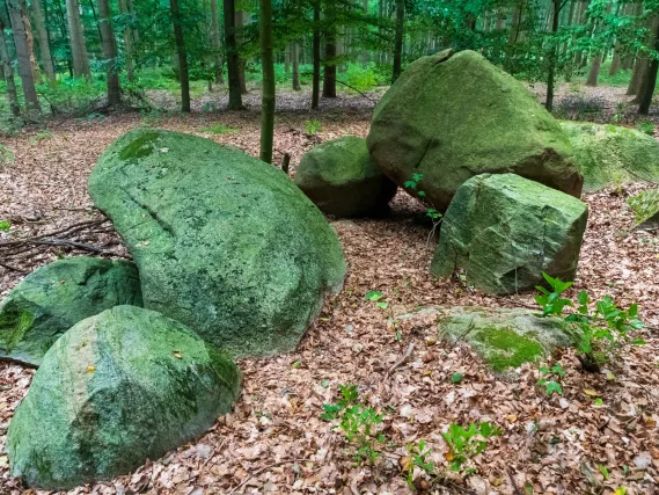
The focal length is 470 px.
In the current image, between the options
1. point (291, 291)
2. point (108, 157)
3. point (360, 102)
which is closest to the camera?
point (291, 291)

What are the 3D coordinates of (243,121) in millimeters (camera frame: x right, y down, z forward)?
(-2403, -3541, 13126)

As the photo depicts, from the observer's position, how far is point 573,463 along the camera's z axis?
2.78m

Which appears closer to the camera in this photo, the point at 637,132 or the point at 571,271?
the point at 571,271

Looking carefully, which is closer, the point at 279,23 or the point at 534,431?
the point at 534,431

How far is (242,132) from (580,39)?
8.10 meters

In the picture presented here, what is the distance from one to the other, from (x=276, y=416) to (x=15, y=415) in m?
1.86

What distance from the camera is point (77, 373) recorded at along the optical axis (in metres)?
3.07

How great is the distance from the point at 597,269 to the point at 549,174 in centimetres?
126

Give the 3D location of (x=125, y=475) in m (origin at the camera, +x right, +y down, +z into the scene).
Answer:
(-1.31, 1.46, 3.00)

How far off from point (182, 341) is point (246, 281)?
855 mm

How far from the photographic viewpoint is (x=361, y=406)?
11.2 ft

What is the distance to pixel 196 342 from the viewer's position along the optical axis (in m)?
3.61

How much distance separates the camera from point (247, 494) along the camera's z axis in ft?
9.28

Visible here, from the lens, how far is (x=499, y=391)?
3310 millimetres

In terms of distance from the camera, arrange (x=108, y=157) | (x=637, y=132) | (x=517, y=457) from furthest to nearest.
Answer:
(x=637, y=132) > (x=108, y=157) > (x=517, y=457)

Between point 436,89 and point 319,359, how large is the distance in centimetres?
417

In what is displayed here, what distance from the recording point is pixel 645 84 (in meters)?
13.0

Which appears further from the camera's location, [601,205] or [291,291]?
[601,205]

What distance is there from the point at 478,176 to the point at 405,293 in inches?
60.5

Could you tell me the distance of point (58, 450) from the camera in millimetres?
2948

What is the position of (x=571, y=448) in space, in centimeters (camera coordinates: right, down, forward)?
(149, 123, 287)

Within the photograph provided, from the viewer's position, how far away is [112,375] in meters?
3.05
